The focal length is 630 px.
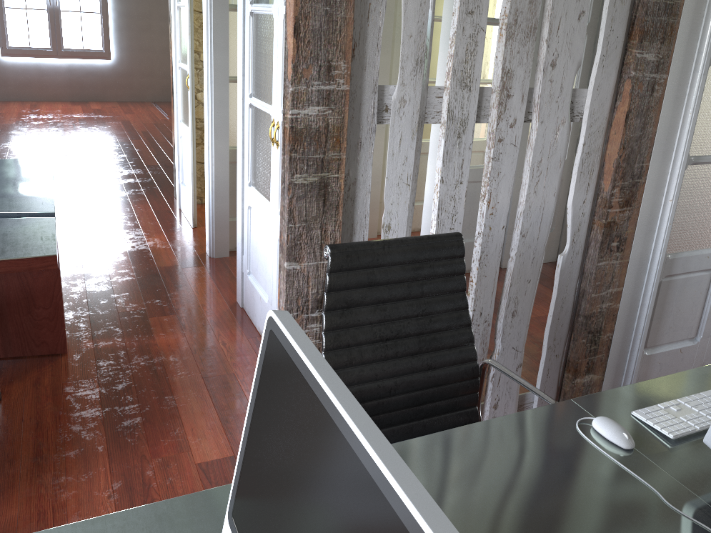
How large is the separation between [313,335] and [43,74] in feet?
32.2

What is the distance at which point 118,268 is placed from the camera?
13.1 ft

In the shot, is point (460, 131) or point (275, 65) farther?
point (275, 65)

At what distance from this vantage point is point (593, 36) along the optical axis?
158 inches

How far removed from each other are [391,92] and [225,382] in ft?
5.20

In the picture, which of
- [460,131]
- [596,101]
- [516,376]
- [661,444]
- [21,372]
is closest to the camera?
[661,444]

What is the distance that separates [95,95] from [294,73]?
988 centimetres

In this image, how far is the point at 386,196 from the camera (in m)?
2.02

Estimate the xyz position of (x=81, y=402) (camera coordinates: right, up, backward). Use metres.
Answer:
(-1.14, -0.56, -2.67)

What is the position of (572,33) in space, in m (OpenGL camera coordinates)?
(0.73, 0.79, -2.09)

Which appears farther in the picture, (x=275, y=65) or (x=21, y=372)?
(x=21, y=372)

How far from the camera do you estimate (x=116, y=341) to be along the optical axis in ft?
10.3

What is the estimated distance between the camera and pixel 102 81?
10.3m

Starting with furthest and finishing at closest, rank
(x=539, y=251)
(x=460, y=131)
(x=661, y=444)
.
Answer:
(x=539, y=251) → (x=460, y=131) → (x=661, y=444)

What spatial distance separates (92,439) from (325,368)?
2.07m

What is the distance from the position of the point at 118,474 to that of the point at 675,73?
2487mm

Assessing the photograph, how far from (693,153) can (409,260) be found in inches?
62.2

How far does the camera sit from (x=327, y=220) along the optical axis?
191cm

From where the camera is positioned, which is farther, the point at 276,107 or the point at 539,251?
the point at 276,107

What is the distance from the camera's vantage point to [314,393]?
0.69 meters

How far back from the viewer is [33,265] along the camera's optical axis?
2.39 metres

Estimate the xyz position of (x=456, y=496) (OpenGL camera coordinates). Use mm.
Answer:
(191, -436, -1231)

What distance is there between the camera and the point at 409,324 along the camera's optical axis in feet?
5.78
